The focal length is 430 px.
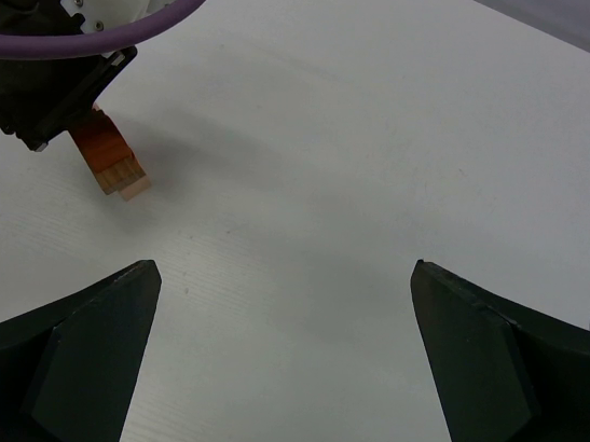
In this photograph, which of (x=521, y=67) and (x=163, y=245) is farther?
(x=521, y=67)

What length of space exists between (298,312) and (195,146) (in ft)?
0.635

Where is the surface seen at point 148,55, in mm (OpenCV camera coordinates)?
(-157, -177, 443)

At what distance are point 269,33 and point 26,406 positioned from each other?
470 mm

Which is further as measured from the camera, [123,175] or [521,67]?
[521,67]

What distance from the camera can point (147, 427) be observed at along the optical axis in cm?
35.6

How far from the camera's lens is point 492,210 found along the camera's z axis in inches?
18.32

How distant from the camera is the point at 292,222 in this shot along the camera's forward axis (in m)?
0.424

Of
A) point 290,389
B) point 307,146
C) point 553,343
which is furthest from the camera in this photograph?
point 307,146

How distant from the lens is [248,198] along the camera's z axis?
0.422 metres

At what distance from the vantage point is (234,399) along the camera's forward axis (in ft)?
1.226

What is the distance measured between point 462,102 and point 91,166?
1.330 feet

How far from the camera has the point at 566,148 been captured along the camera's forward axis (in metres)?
0.504

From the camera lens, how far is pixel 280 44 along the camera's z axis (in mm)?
474

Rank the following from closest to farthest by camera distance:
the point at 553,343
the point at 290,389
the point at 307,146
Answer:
1. the point at 553,343
2. the point at 290,389
3. the point at 307,146

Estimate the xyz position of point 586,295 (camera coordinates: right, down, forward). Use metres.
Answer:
(0.309, 0.080, 0.458)

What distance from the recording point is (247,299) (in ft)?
1.304

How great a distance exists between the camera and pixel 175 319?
38.2cm

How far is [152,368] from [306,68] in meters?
0.345

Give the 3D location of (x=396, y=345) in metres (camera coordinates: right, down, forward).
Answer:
(0.096, 0.119, 0.410)

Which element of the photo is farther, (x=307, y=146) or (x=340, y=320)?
(x=307, y=146)

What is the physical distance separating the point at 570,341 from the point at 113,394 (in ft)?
0.350

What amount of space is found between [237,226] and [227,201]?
2.8cm
